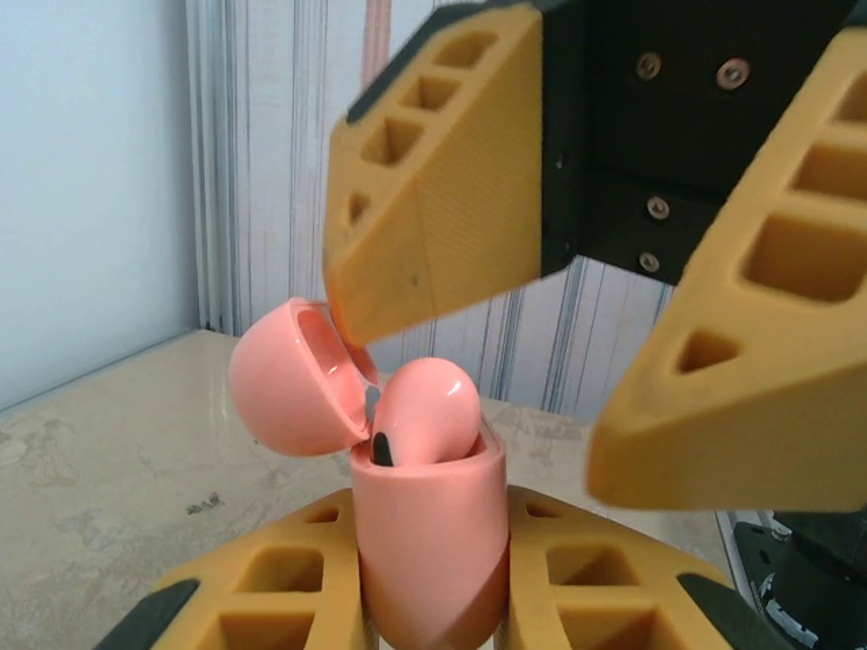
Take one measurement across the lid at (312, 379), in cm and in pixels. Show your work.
Real size ≈ 2.0 cm
Opposite edges: (251, 432), (350, 347)
Size in pixels = √((350 - 251)² + (432 - 347)²) = 130 px
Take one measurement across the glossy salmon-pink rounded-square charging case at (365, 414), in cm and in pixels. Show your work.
Real size ≈ 4.9 cm
Opposite edges: (291, 300), (499, 621)
Size in pixels = √((499 - 291)² + (621 - 300)²) = 382 px
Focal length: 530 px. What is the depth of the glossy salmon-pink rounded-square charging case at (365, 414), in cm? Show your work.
Distance from the camera = focal length × real size / size in pixels = 530 × 4.9 / 382 = 6.8 cm
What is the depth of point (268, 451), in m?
0.53
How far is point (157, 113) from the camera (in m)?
0.76
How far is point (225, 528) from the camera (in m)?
0.43
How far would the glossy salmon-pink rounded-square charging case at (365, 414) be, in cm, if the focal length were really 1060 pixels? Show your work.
Distance from the camera = focal length × real size / size in pixels = 1060 × 4.9 / 382 = 13.6 cm
